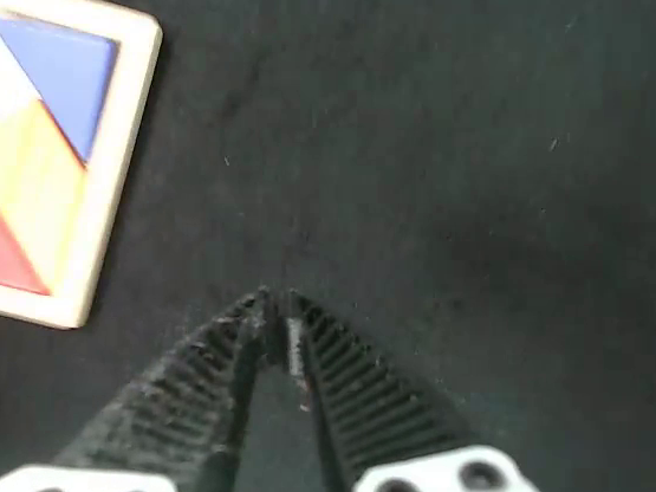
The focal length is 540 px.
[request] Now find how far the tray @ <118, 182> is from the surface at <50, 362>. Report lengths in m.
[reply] That's roughly 0.076 m.
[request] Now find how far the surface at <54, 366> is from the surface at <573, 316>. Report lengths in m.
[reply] That's roughly 0.212 m.
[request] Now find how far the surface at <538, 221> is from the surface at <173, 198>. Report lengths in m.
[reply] That's roughly 0.150 m.
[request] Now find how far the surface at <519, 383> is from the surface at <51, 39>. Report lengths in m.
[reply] That's roughly 0.230 m.
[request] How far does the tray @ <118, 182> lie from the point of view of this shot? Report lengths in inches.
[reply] 8.0 in or so.
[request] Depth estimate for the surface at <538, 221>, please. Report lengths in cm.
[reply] Its depth is about 22.6 cm.
